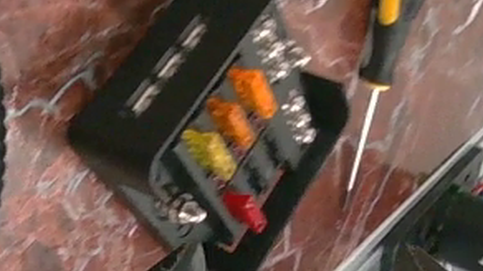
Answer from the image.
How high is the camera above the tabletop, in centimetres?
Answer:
approximately 14.0 cm
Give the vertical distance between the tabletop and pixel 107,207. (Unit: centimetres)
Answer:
approximately 0.0 cm
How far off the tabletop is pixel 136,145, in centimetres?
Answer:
approximately 2.4 cm
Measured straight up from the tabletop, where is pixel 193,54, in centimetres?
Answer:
approximately 2.1 cm
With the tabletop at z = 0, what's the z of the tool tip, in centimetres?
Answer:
approximately 7.4 cm
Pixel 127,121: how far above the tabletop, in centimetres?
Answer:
approximately 1.7 cm
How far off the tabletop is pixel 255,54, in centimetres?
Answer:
approximately 2.5 cm
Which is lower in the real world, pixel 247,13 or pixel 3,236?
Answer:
pixel 3,236
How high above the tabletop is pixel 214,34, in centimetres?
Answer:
approximately 2.3 cm
